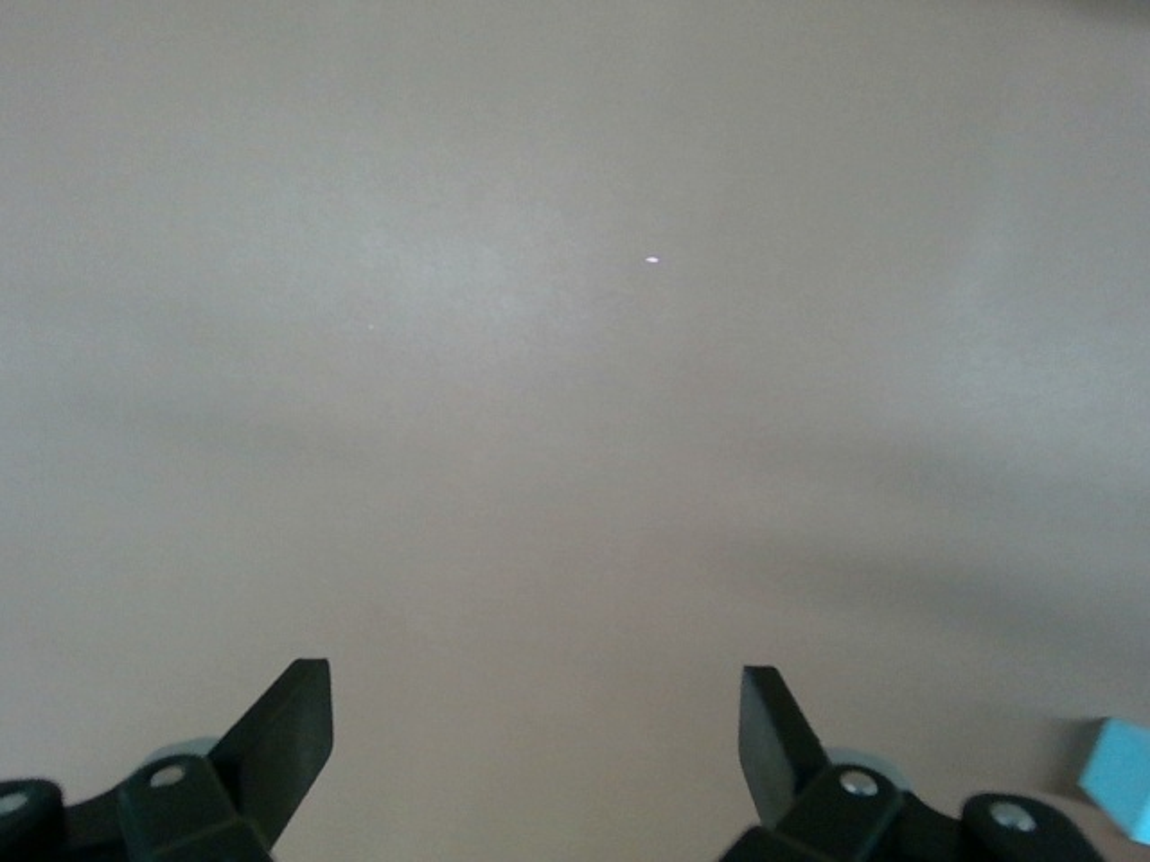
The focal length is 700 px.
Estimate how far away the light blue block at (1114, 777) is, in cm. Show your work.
Actual size ≈ 7.0 cm
Edge pixels: (1114, 719), (1114, 821)
Size in pixels = 821 - 719 = 102 px
Distance = focal length · actual size / size in pixels = 700 · 7.0 / 102 = 48.0 cm
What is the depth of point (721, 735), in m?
0.57
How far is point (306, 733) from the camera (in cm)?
13.8
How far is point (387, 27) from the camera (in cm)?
54.3
